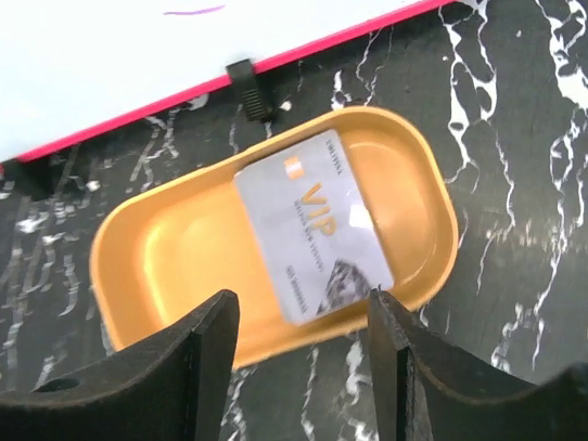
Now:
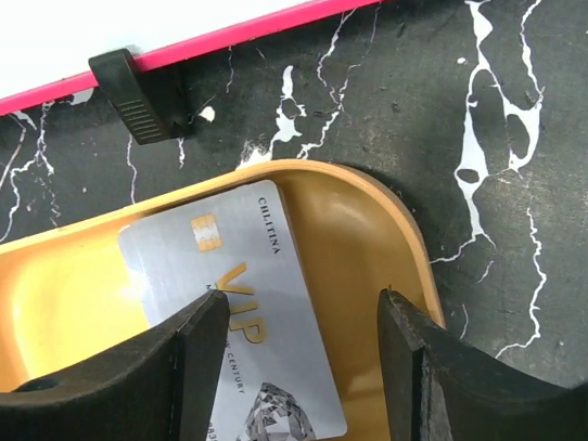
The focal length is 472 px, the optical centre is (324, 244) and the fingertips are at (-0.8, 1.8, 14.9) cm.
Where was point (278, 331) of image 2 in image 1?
[343, 225]
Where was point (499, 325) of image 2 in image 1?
[488, 220]
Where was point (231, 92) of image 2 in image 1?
[301, 91]
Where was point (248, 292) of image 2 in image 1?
[323, 202]
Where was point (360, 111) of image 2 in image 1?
[385, 94]
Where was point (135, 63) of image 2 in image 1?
[253, 68]
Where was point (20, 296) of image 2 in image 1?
[150, 244]
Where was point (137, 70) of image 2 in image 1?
[254, 72]
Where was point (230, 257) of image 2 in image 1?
[310, 180]
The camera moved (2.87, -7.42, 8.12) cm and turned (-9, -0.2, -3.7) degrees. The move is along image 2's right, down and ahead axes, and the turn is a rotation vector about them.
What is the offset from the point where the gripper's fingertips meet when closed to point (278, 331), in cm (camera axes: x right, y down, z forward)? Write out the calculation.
Same point in image 1: (343, 225)
Lens distortion: small
With the camera's turn undone = (343, 225) rotated by (9, 0.2, 3.7) degrees = (349, 151)
Shift in y = 151 - 331 = -180 px
Pixels from centre = 151 - 244 = -93 px
Depth = (focal length * move down - pixels from centre * move ahead) / shift = (472 * (-7.42) - (-93) * 8.12) / (-180) = (-3502.24 - (-755.16)) / (-180) = -2747.08 / (-180) = 15.3 cm
Right of the camera = (x - centre x) * depth / focal length = (278 - 324) * 15.3 / 472 = -1.5 cm
Down from the camera = (y - centre y) * depth / focal length = (331 - 244) * 15.3 / 472 = 2.8 cm
Offset = (right, down, depth) - fingertips = (-1.5, 2.8, 15.3) - (-0.8, 1.8, 14.9) = (-0.7, 1.0, 0.4) cm
Is that point where the fingertips would close? yes
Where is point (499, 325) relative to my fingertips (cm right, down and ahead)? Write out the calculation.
Same point in image 1: (488, 220)
Lens distortion: small
With the camera's turn undone = (488, 220) rotated by (9, 0.2, 3.7) degrees = (497, 155)
Shift in y = 155 - 325 = -170 px
Pixels from centre = 155 - 244 = -89 px
Depth = (focal length * move down - pixels from centre * move ahead) / shift = (472 * (-7.42) - (-89) * 8.12) / (-170) = (-3502.24 - (-722.68)) / (-170) = -2779.56 / (-170) = 16.4 cm
Right of the camera = (x - centre x) * depth / focal length = (499 - 324) * 16.4 / 472 = 6.1 cm
Down from the camera = (y - centre y) * depth / focal length = (325 - 244) * 16.4 / 472 = 2.8 cm
Offset = (right, down, depth) - fingertips = (6.1, 2.8, 16.4) - (-0.8, 1.8, 14.9) = (6.9, 1.0, 1.5) cm
Is that point where the fingertips would close? no
